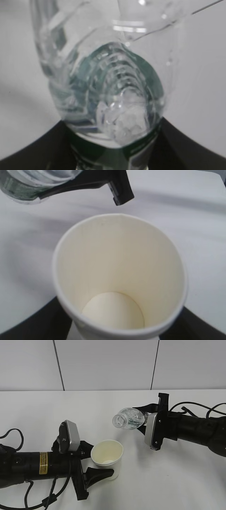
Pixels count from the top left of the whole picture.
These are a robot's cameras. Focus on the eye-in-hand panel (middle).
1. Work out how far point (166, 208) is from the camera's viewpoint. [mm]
Looks like 336 millimeters.
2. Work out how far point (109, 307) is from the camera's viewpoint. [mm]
Looks like 151 millimeters.
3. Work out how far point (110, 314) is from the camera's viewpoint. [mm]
Looks like 147 millimeters.
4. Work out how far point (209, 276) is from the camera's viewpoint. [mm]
Looks like 211 millimeters.
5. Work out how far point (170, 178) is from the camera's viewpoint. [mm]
Looks like 461 millimeters.
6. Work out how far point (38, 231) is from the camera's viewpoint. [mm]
Looks like 263 millimeters.
